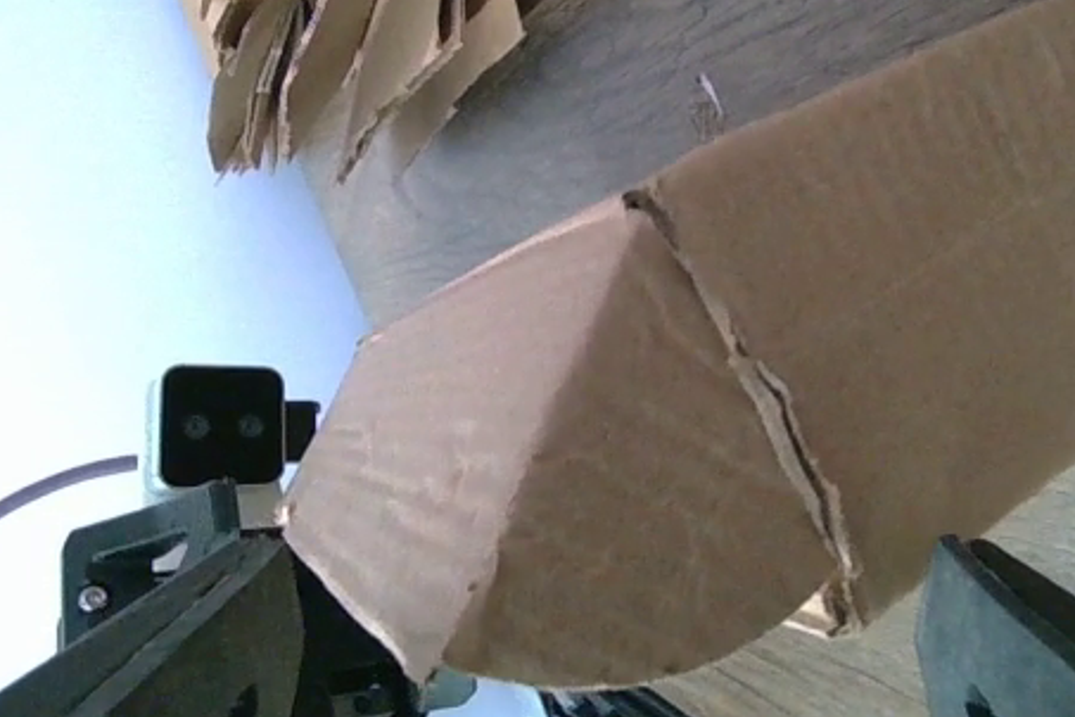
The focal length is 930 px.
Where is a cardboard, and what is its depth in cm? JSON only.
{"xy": [713, 407], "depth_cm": 9.2}
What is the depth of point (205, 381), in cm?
32.2
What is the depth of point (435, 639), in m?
0.082
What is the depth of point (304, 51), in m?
0.295
